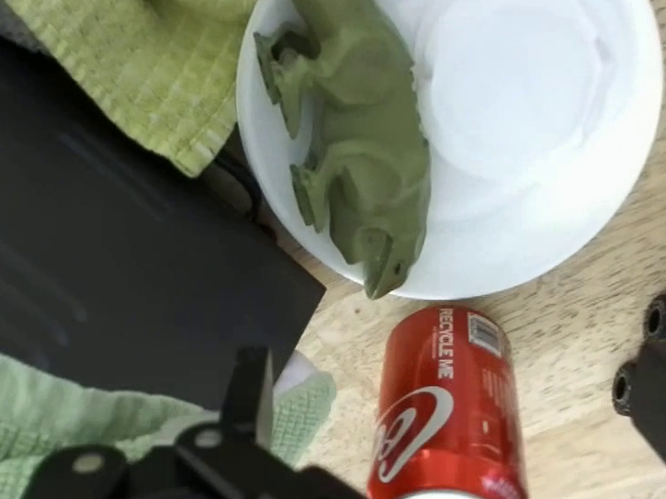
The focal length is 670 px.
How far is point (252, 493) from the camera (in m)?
0.094
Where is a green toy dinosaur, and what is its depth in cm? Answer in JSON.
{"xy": [340, 62], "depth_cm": 24.8}
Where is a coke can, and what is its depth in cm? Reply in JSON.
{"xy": [450, 464], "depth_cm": 24.8}
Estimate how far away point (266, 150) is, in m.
0.299
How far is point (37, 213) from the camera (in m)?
0.211
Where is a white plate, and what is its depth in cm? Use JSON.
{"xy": [502, 232], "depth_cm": 30.6}
